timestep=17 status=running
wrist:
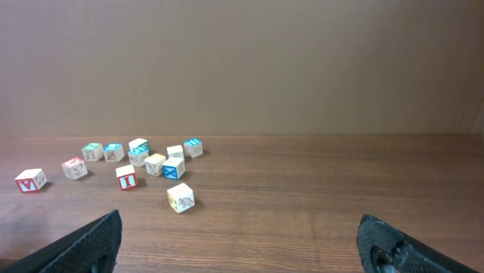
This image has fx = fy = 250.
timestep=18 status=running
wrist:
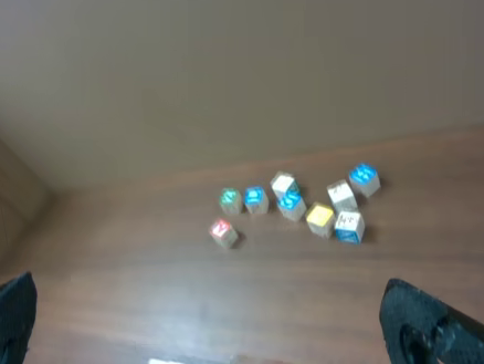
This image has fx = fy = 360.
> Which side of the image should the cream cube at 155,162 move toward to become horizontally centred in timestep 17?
right
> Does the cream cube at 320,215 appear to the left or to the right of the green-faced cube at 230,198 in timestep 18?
right
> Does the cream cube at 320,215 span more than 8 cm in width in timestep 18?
no
